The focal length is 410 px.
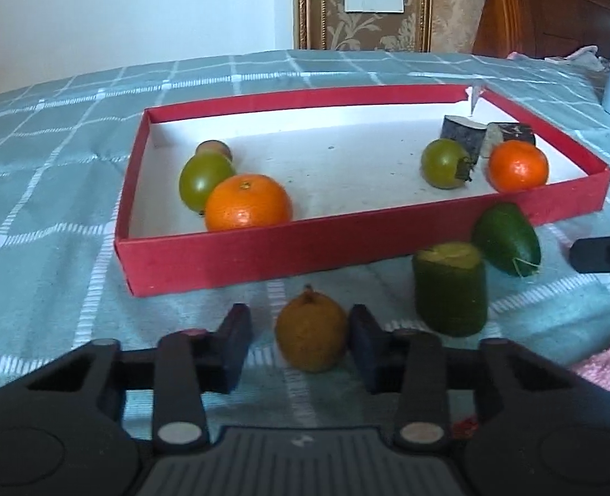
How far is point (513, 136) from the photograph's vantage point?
278mm

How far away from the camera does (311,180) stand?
273mm

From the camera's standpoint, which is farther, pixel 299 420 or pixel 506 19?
pixel 506 19

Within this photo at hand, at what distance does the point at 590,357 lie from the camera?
14.1 centimetres

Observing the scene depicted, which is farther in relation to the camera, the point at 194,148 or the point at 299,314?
the point at 194,148

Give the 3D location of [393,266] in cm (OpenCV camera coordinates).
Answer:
(4.5, 0.9, 20.8)

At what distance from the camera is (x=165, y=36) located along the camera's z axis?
774mm

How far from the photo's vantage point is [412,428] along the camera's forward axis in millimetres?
66

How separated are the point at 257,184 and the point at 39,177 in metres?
0.217

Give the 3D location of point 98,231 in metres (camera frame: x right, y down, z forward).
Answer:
(-0.126, -0.009, 0.230)

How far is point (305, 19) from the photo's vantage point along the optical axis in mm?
805

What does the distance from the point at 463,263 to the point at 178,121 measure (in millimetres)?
256

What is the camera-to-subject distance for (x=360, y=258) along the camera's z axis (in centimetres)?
20.3

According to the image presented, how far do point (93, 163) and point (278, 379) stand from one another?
0.251 m

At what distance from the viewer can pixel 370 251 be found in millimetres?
202

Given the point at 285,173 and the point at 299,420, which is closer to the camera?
the point at 299,420

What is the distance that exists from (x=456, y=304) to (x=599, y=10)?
1.947m
